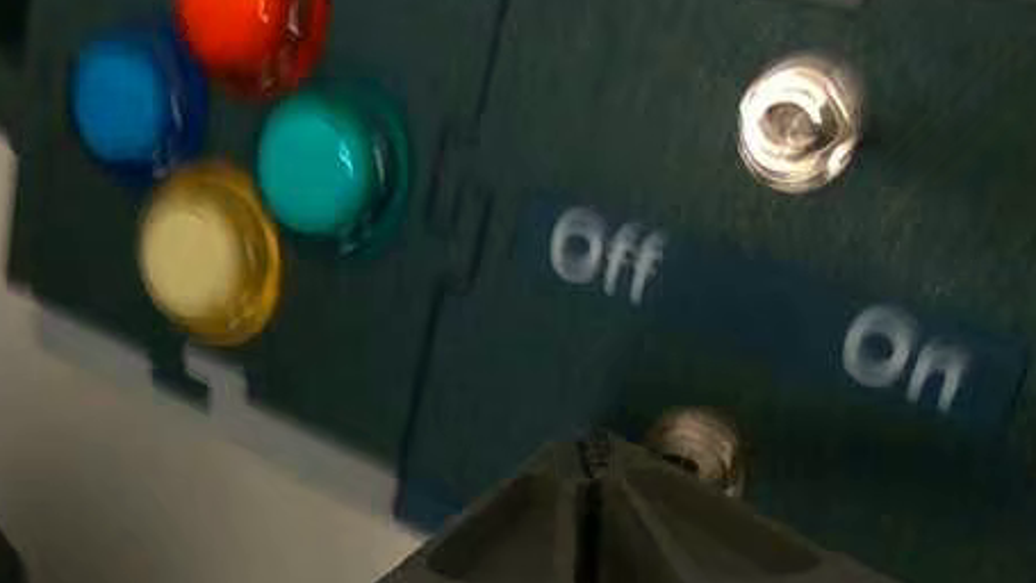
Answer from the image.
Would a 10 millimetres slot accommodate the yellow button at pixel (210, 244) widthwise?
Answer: no
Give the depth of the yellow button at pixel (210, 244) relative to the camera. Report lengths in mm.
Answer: around 174 millimetres
